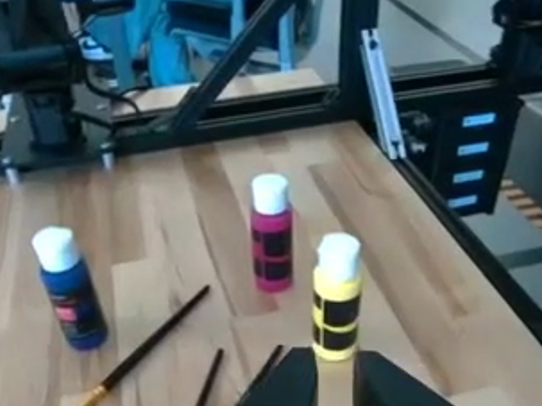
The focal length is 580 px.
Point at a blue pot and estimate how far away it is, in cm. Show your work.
Position in the image: (70, 288)
Endpoints: (49, 294), (91, 280)
Apparent size = √((91 − 49)² + (294 − 280)²) = 44 px
True size ≈ 3.0 cm
Depth = focal length × true size / apparent size = 580 × 3.0 / 44 = 39.5 cm
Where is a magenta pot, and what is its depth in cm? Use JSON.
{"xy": [271, 233], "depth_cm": 45.3}
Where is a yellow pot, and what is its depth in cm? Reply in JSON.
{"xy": [337, 296], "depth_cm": 39.1}
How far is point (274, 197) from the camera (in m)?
0.438
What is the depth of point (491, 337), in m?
0.449
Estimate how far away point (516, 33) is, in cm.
73.3
